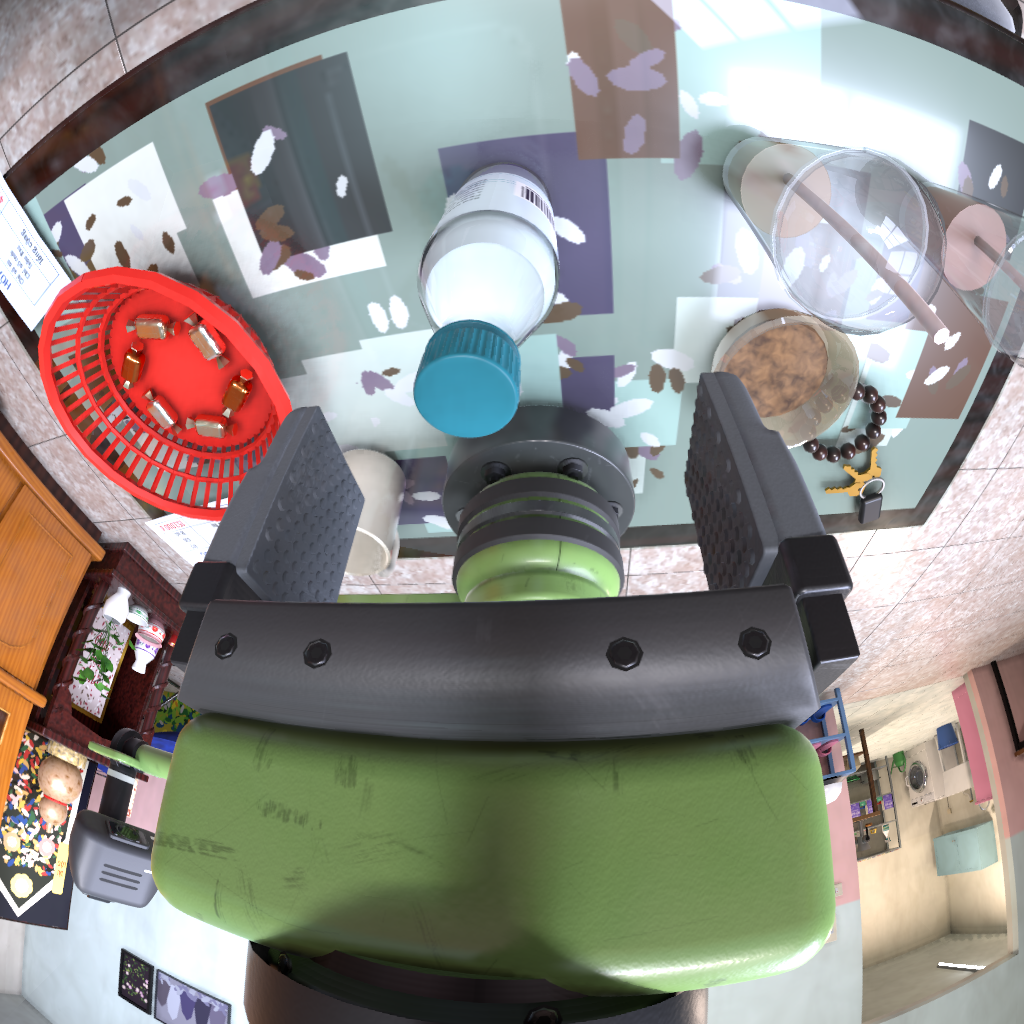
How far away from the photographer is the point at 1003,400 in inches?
32.85

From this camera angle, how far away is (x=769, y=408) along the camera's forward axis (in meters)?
0.391

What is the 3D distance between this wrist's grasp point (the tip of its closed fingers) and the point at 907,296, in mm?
172

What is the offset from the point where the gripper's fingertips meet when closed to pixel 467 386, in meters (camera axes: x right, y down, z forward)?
(-0.013, -0.018, 0.012)

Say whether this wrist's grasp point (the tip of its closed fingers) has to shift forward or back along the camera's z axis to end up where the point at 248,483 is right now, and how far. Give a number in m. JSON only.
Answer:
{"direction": "back", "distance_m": 0.025}

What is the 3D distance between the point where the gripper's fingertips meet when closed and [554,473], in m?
0.276

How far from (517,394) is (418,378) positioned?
0.096 ft

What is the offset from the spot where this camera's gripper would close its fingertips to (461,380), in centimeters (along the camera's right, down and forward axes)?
(-1.4, -1.9, 1.0)

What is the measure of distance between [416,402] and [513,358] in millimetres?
32

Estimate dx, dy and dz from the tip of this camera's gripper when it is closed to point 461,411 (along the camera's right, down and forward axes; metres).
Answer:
(-0.015, -0.012, 0.019)

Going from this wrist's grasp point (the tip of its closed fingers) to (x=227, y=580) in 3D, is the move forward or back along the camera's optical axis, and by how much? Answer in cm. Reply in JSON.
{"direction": "back", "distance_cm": 4.4}

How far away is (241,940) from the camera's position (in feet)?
6.536

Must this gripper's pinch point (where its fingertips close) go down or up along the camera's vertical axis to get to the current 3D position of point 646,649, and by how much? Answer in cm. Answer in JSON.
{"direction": "down", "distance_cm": 3.6}

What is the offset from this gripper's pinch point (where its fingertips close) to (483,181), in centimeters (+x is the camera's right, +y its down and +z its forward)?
(-1.5, -15.4, 9.3)

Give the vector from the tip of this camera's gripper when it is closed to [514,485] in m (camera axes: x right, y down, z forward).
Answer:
(0.002, -0.002, 0.257)

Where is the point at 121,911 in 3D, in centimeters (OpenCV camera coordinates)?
(-285.4, 292.0, 200.3)

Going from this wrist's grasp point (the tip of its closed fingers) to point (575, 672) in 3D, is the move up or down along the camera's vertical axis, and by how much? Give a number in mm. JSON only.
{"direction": "down", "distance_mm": 39}

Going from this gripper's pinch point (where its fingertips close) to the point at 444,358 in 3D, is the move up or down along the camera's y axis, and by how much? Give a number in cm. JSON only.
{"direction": "up", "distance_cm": 2.4}

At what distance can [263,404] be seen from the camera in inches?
16.49

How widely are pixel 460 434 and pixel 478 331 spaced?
0.108 ft
